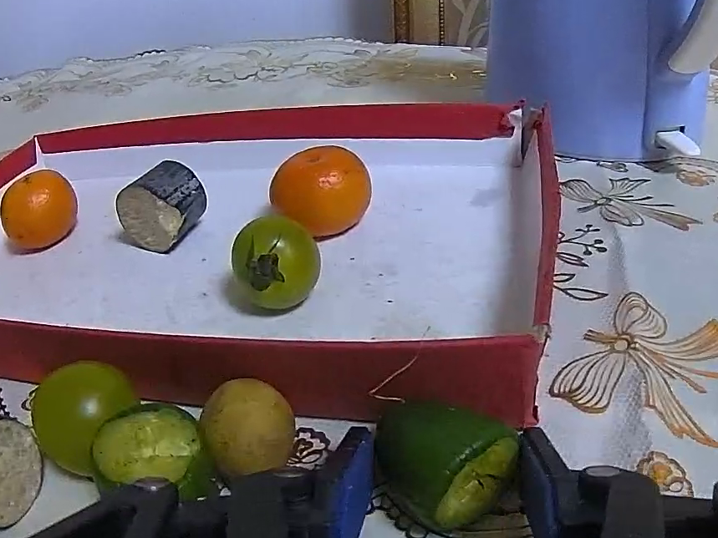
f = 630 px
If the green fruit seen at (450, 462) and the green tomato seen at (277, 262) exchange spots in this image, where does the green tomato seen at (277, 262) sit relative to the green fruit seen at (450, 462), right or left?
[1] left [2] right
2

To swap the places of the green fruit seen at (450, 462) and the orange seen at (319, 187), which way in the image must the orange seen at (319, 187) move, right or left?
[1] right [2] left
1

If the true camera distance of the green fruit seen at (450, 462) were mistakenly recorded as the distance of the green tomato seen at (277, 262), would the recorded value for the green tomato seen at (277, 262) be too high or too low?
[1] too low [2] too high
1

In 'the green fruit seen at (450, 462) is ___ the camera than the green tomato seen at (277, 262)', which phrase, closer to or farther from, would make the sentence right?
[1] closer to [2] farther from
1

